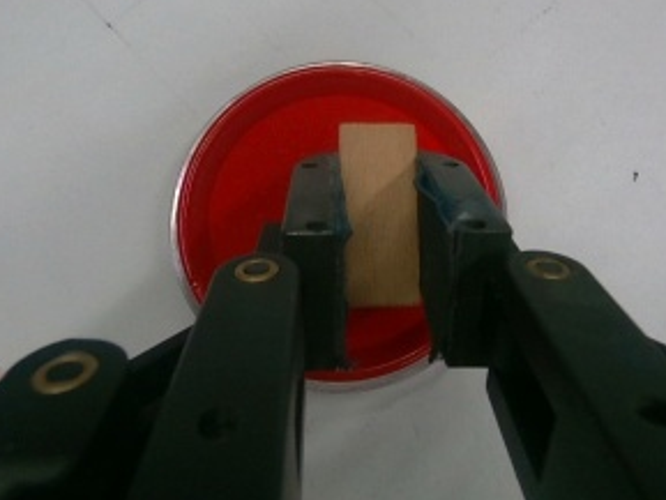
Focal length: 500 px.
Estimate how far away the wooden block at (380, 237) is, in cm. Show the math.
True size ≈ 3.7 cm
Endpoints: (377, 124), (382, 304)
Size in the image = √((382 − 377)² + (304 − 124)²) = 180 px
Distance from the camera = focal length × true size ÷ size in the image = 500 × 3.7 ÷ 180 = 10.3 cm
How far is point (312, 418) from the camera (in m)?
0.124
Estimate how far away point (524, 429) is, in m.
0.072
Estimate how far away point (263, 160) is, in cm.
12.2
